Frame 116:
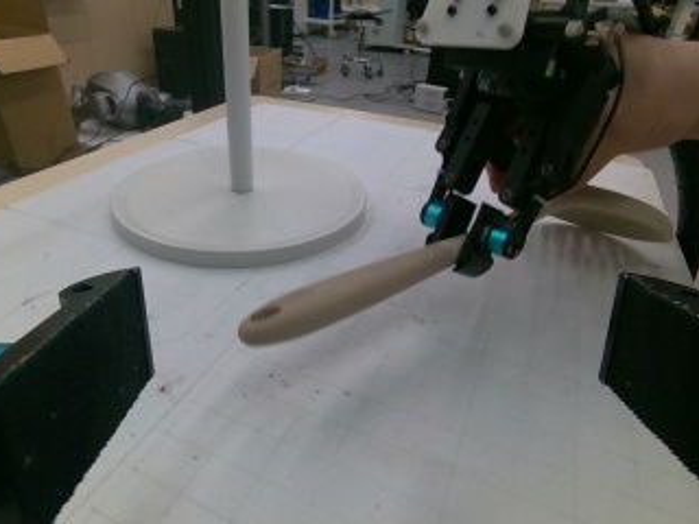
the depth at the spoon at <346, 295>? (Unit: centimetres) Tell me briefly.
Approximately 21 centimeters.
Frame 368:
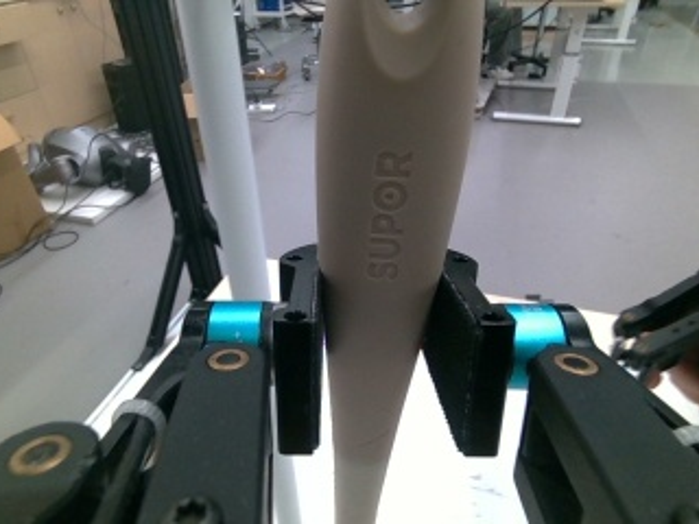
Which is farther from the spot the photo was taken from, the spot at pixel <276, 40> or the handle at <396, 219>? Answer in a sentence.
It's the spot at pixel <276, 40>.
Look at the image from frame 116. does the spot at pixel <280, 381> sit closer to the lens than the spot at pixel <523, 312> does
Yes.
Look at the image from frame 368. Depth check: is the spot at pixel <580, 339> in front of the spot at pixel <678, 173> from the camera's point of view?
Yes.
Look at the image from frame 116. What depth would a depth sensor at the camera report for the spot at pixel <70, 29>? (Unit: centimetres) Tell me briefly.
Approximately 251 centimeters.
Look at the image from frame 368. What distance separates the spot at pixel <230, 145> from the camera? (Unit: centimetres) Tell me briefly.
About 18 centimeters.
